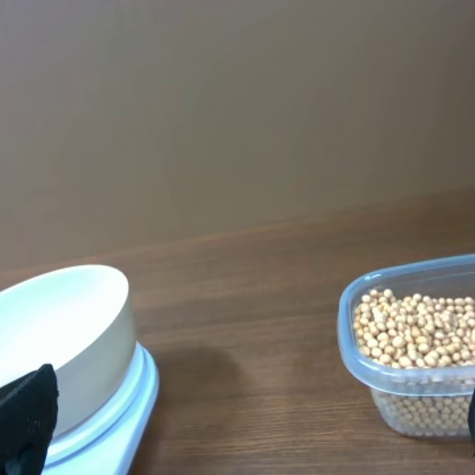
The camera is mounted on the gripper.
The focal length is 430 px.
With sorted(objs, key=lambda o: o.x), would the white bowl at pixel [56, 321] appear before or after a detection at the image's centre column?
Before
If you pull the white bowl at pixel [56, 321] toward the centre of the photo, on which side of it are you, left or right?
Right
